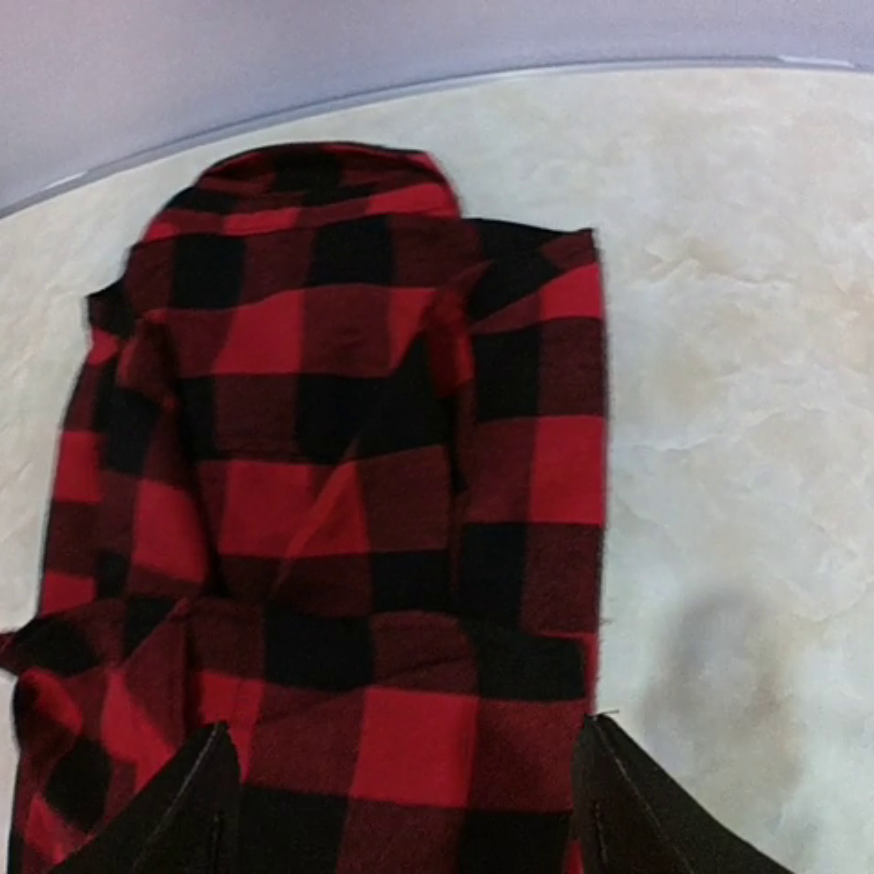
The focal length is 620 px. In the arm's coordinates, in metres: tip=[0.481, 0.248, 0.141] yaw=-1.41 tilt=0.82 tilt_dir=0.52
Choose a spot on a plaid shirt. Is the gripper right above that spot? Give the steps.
Plaid shirt: at (328, 501)
Where the gripper would land: (522, 690)
Gap right in the image: about -0.067 m
Gap up in the image: about 0.070 m
Image right, in the arm's axes = (cos(yaw), sin(yaw)) = (cos(-1.41), sin(-1.41)) = (0.160, -0.987)
Image up, in the arm's axes = (-sin(yaw), cos(yaw)) = (0.987, 0.160)
Move = gap right * image right + gap up * image up = -0.067 * (0.160, -0.987) + 0.070 * (0.987, 0.160) = (0.058, 0.077) m
New position = tip + move = (0.481, 0.248) + (0.058, 0.077) = (0.539, 0.325) m
Length of the move = sqrt(0.058^2 + 0.077^2) = 0.096 m
Lined up (within 0.02 m)? 0.096 >= 0.02, so no
